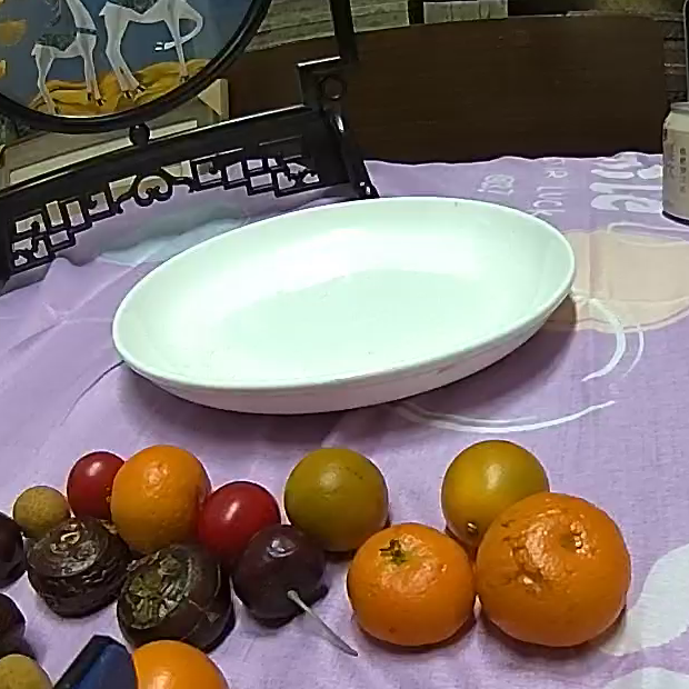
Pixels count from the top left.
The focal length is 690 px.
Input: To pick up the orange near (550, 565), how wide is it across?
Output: Approx. 4.3 centimetres.
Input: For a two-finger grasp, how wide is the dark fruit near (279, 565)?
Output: Approx. 3.1 centimetres.
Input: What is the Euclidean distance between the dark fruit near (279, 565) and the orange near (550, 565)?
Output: Approx. 8.3 centimetres.
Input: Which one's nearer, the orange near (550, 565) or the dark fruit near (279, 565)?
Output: The orange.
